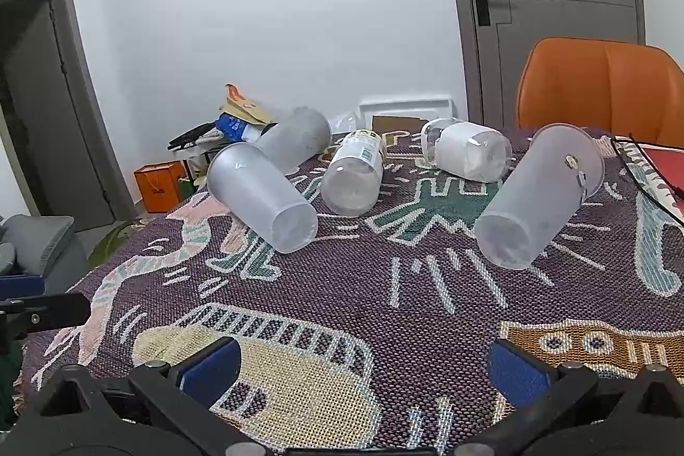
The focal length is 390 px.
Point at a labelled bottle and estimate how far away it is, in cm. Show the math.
Pixel: (351, 181)
Edges: (328, 168), (381, 177)
Size in the image = √((381 − 328)² + (177 − 168)²) = 54 px
True size ≈ 5.5 cm
Depth = focal length × true size ÷ size in the image = 390 × 5.5 ÷ 54 = 39.7 cm
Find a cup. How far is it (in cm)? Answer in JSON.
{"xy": [560, 172], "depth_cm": 29.0}
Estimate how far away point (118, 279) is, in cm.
37.7
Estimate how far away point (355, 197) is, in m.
0.393
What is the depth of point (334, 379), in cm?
23.3
